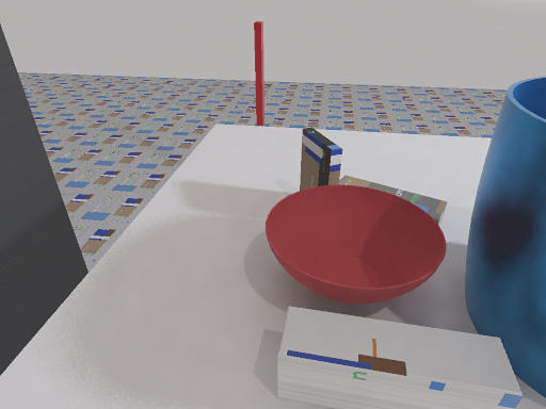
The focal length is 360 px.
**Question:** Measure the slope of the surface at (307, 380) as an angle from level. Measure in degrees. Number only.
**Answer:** 90

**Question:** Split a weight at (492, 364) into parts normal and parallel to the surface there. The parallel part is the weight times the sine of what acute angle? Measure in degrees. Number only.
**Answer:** 0

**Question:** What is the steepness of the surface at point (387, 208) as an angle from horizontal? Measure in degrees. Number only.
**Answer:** 64

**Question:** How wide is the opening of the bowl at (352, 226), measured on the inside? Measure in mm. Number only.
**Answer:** 105

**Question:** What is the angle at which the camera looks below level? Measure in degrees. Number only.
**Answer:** 32

